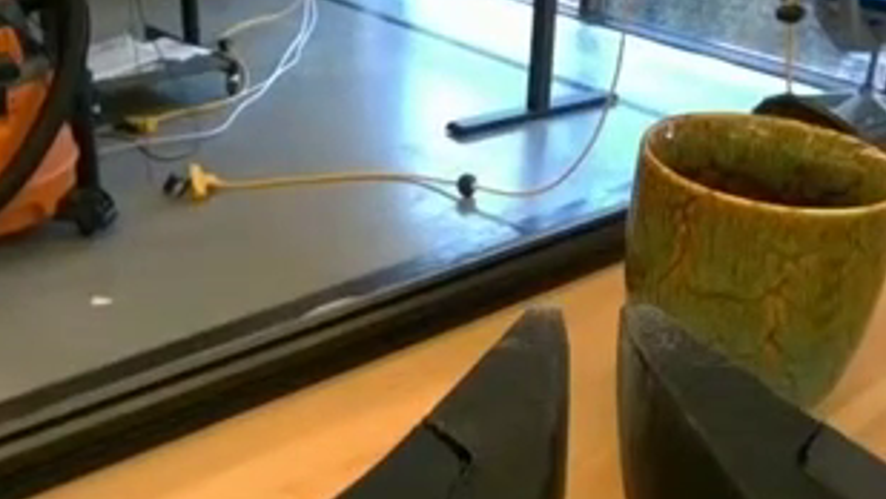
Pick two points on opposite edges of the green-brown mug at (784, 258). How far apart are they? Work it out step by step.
True span ≈ 9.4 cm
Edges: (633, 213), (883, 288)
Span in the image = √((883 − 633)² + (288 − 213)²) = 261 px
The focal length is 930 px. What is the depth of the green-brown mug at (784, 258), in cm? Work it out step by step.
Distance from the camera = focal length × true span / span in the image = 930 × 9.4 / 261 = 33.5 cm
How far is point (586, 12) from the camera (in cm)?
438.7
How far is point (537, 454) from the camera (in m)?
0.069
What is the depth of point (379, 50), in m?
4.289
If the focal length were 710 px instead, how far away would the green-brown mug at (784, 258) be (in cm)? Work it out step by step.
Distance from the camera = focal length × true span / span in the image = 710 × 9.4 / 261 = 25.6 cm
